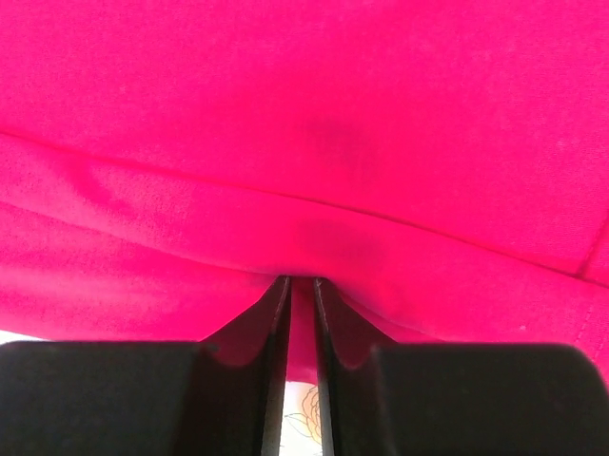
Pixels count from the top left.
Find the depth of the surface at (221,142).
Looks like 14.5 centimeters.
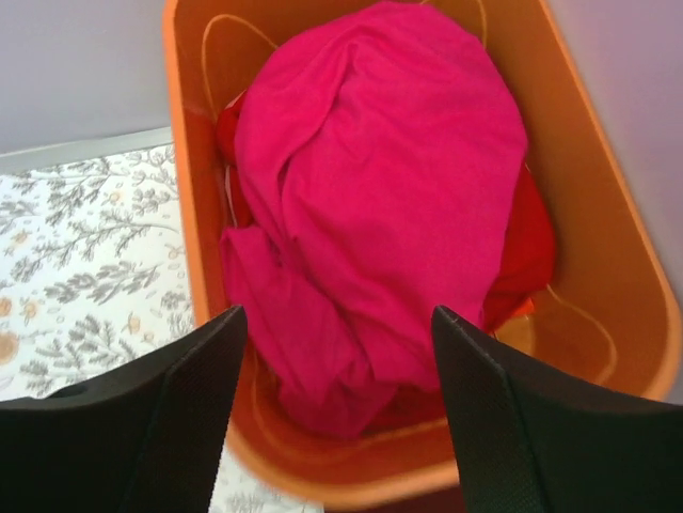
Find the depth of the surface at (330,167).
Looks like 29.6 centimeters.
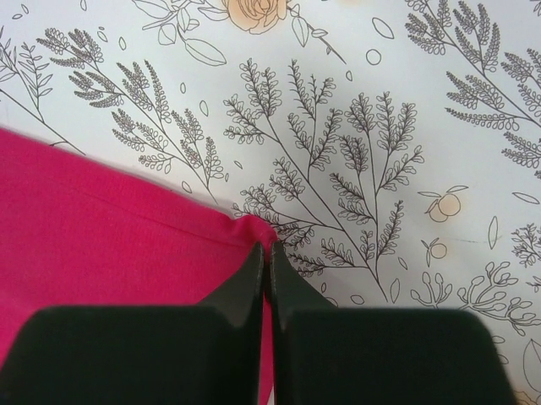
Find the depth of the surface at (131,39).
Looks like 14.8 centimeters.
